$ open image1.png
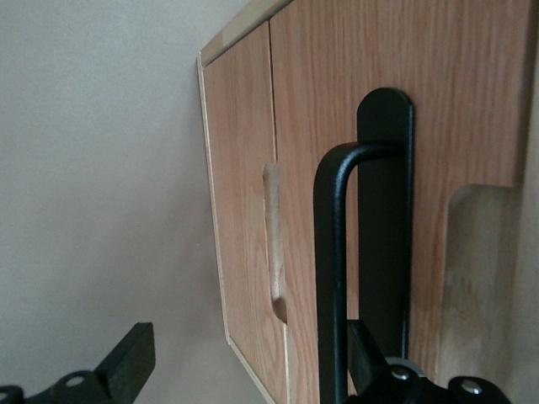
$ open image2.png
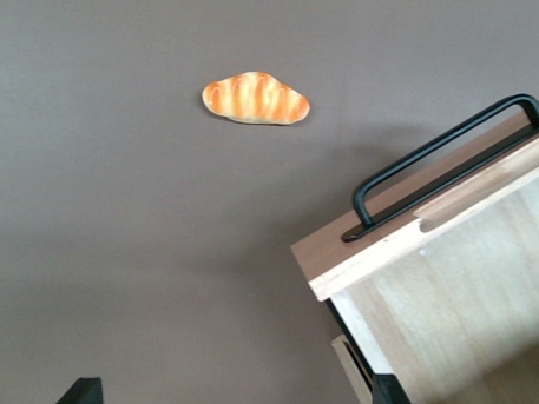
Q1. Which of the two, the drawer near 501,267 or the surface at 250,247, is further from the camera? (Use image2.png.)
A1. the surface at 250,247

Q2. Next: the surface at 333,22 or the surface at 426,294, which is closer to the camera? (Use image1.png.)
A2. the surface at 426,294

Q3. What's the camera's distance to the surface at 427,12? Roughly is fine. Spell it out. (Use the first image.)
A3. twelve centimetres

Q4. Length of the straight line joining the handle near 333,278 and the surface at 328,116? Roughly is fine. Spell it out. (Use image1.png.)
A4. nine centimetres

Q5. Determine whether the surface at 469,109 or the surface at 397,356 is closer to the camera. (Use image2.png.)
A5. the surface at 397,356

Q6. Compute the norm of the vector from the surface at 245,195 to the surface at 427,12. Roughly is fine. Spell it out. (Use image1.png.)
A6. twenty centimetres

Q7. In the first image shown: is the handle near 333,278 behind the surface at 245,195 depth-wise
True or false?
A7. false

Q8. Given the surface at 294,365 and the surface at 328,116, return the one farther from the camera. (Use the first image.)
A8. the surface at 294,365

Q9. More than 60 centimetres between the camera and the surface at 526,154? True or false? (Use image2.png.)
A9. false

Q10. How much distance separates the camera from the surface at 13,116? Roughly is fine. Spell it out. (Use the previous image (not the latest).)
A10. twenty-eight centimetres

